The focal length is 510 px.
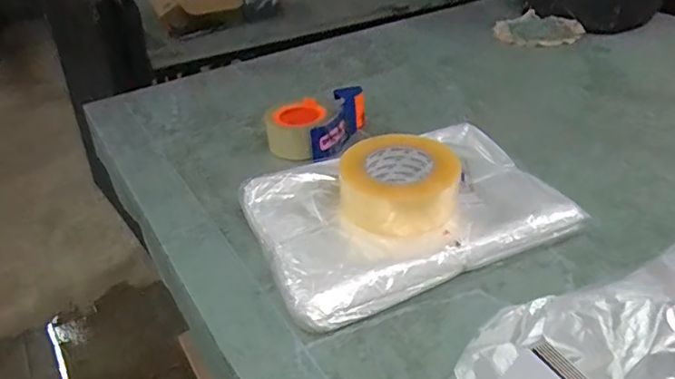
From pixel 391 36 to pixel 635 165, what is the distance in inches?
25.93

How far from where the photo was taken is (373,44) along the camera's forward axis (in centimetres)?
116.0

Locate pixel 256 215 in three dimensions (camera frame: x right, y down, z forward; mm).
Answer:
(-95, 30, 601)

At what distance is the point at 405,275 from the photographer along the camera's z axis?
512 millimetres

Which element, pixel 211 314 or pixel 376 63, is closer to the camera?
pixel 211 314

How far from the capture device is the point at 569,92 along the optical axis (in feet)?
3.110

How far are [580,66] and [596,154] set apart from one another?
377mm

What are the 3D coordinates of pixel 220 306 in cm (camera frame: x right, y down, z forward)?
(-12.9, 12.9, 56.7)

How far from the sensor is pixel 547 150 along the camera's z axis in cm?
76.2

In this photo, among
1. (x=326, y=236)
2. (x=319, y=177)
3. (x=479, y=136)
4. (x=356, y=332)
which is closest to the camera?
(x=356, y=332)

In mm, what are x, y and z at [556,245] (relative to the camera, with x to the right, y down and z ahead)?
(238, 61, 559)

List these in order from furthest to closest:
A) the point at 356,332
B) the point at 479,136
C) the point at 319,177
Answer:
1. the point at 479,136
2. the point at 319,177
3. the point at 356,332

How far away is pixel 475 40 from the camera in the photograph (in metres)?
1.177

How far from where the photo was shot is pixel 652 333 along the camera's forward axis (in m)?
0.358

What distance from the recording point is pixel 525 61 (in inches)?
43.19

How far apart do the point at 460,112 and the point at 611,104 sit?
0.261 metres

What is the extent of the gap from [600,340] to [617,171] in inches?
14.70

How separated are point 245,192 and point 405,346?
0.884 ft

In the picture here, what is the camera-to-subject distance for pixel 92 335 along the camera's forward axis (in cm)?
169.8

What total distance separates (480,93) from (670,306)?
66.6cm

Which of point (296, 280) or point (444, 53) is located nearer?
point (296, 280)

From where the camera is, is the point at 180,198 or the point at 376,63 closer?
the point at 180,198

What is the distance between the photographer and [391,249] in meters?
0.532
